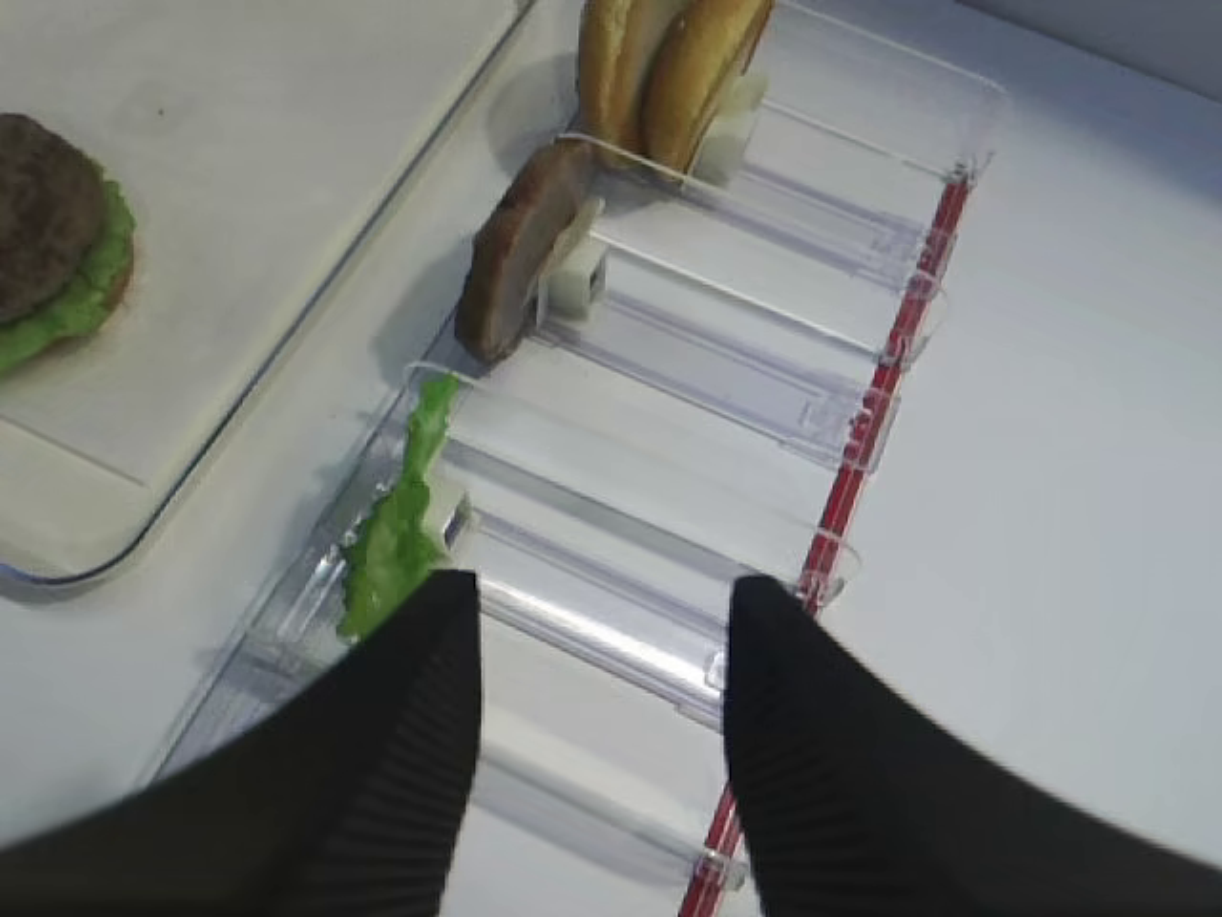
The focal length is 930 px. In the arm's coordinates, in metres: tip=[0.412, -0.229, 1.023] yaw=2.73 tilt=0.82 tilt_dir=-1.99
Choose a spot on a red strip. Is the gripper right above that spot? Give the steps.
Red strip: pixel (833, 516)
Spot straight below the gripper: (601, 776)
Offset right in the picture ≈ 0.093 m
Offset up in the picture ≈ 0.099 m
Picture right, in the arm's axes = (cos(yaw), sin(yaw)) = (cos(2.73), sin(2.73)) = (-0.916, 0.400)
Picture up, in the arm's axes = (-sin(yaw), cos(yaw)) = (-0.400, -0.916)
Move = offset right * picture right + offset up * picture up = 0.093 * (-0.916, 0.400) + 0.099 * (-0.400, -0.916) = (-0.125, -0.053) m
Target = tip + move = (0.412, -0.229) + (-0.125, -0.053) = (0.287, -0.282) m
Length of the move = sqrt((-0.125)^2 + (-0.053)^2) = 0.136 m
Lined up (within 0.02 m)? 0.136 >= 0.02, so no
